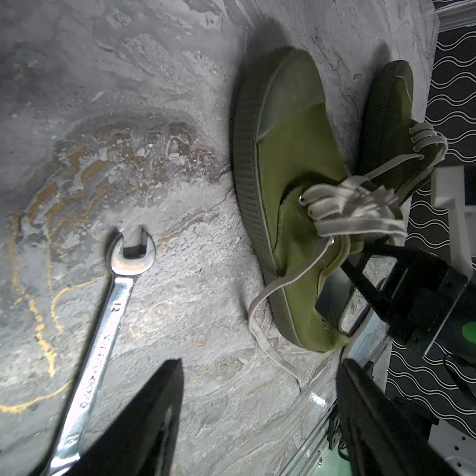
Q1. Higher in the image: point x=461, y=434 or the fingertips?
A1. the fingertips

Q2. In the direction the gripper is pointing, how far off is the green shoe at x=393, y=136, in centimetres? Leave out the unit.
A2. 28.8

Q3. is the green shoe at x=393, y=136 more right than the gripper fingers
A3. yes

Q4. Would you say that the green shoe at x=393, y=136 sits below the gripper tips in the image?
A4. no

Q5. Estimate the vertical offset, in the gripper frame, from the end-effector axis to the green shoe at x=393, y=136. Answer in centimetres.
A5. up 3.0

